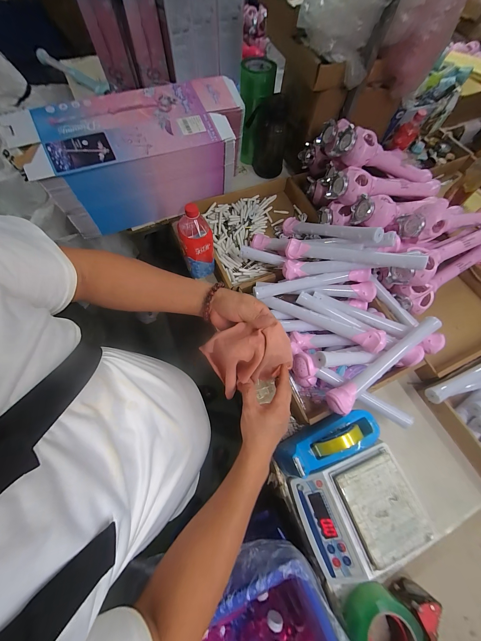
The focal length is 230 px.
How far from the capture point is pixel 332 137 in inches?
27.51

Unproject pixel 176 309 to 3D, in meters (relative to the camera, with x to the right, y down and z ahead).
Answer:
(-0.102, -0.018, 0.373)

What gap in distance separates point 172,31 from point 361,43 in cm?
77.1

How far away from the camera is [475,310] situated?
28.20 inches

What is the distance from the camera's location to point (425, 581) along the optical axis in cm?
45.6

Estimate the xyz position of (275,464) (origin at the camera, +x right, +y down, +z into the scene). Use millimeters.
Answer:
(77, 321, 521)

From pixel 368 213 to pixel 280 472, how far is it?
66.7cm

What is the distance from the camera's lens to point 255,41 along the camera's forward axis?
124.2 cm

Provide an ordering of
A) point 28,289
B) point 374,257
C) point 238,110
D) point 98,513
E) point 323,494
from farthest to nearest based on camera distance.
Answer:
point 238,110 → point 374,257 → point 323,494 → point 28,289 → point 98,513

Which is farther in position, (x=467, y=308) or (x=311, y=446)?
(x=467, y=308)

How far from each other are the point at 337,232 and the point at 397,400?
450 millimetres

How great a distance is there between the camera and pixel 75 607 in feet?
0.50

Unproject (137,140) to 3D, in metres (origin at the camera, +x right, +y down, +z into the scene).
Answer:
(-0.259, -0.454, 0.590)

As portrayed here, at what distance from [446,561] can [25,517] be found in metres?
0.75

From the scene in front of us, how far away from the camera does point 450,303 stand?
74.1cm

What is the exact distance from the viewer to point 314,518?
1.519ft

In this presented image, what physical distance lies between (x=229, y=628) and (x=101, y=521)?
2.254 feet

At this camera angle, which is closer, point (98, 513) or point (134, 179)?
point (98, 513)

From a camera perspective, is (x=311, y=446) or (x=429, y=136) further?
(x=429, y=136)

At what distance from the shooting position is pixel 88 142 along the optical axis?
564mm

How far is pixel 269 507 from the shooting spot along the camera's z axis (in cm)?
62.7

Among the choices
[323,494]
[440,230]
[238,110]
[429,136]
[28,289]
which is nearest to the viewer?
[28,289]

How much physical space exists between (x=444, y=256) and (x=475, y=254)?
160 mm
